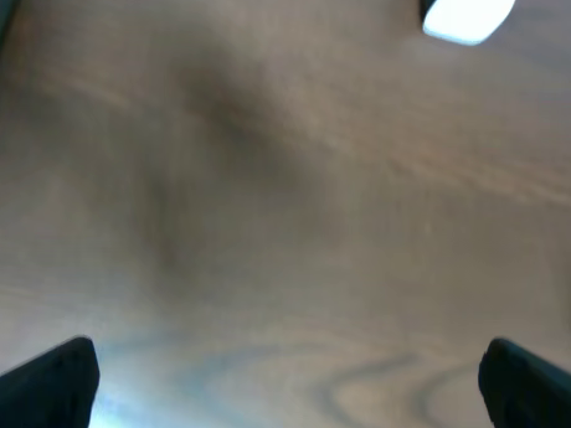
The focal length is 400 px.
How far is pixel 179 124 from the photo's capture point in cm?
36.3

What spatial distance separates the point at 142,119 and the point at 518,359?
343 millimetres

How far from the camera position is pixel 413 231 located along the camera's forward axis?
40.8 centimetres

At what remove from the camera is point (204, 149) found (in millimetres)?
365

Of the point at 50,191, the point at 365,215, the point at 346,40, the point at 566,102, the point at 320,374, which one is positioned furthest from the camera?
the point at 566,102

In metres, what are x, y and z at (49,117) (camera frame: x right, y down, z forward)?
(-0.196, -0.080, 0.333)

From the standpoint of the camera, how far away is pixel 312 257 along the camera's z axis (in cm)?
37.0

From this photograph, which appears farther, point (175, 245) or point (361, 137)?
point (361, 137)

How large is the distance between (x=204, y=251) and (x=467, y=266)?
270mm

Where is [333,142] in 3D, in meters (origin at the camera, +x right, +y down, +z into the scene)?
(0.048, -0.072, 0.405)

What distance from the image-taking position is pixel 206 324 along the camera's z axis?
331mm

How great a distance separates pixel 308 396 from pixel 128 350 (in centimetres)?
15.3

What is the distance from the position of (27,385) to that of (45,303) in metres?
0.266

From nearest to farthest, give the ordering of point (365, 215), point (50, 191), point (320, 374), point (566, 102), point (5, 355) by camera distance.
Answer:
point (5, 355) < point (50, 191) < point (320, 374) < point (365, 215) < point (566, 102)

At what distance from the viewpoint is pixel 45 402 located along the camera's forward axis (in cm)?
7.9

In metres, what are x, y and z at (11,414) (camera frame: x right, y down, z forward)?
(-0.049, 0.036, 0.070)

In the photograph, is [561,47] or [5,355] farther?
[561,47]

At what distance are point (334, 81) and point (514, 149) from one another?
0.234m

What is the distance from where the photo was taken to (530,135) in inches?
19.21

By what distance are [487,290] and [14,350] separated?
1.403ft

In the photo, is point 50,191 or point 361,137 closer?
point 50,191

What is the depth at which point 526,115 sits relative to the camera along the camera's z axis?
0.494m

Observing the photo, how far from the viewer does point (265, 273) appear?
0.355 metres
